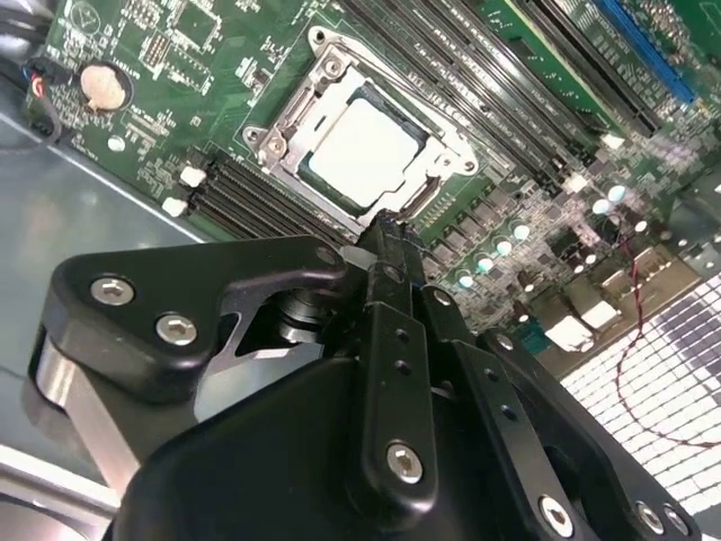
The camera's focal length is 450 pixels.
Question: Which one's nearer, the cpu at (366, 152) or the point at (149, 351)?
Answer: the point at (149, 351)

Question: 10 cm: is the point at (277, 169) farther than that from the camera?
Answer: yep

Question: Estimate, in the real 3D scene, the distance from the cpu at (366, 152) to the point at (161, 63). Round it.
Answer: roughly 10 cm

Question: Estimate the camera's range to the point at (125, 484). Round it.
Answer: roughly 6 cm

